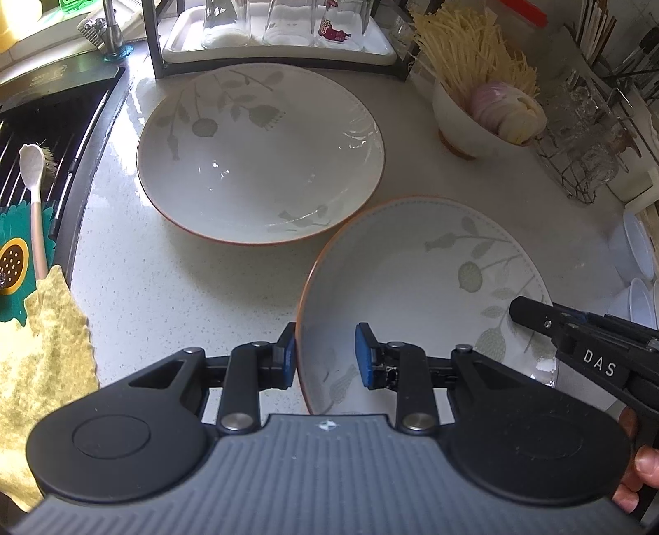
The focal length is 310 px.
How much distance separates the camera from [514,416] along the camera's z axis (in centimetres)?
5.5

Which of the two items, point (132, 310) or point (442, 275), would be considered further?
point (442, 275)

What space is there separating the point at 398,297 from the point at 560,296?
8.30 inches

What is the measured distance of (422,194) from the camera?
263 millimetres

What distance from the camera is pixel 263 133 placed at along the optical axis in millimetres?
245

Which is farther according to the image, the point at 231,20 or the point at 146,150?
the point at 231,20

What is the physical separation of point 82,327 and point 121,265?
0.179 ft

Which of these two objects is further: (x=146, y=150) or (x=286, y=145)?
(x=286, y=145)

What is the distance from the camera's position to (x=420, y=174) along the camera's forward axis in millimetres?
270

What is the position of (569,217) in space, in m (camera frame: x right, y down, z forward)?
(0.319, -0.054, 0.315)

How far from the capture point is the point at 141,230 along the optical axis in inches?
7.68

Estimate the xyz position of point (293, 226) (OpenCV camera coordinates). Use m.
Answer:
(-0.025, -0.022, 0.210)

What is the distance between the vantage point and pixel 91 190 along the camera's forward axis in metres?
0.20

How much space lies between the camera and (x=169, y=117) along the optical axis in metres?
0.21

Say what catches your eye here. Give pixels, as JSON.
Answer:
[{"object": "yellow cloth", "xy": [45, 362]}, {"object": "sink", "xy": [45, 136]}, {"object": "glass rack", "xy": [276, 45]}]

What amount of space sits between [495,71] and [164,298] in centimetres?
34.2

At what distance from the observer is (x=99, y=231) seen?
18.7 centimetres

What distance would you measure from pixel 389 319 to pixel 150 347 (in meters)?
0.16
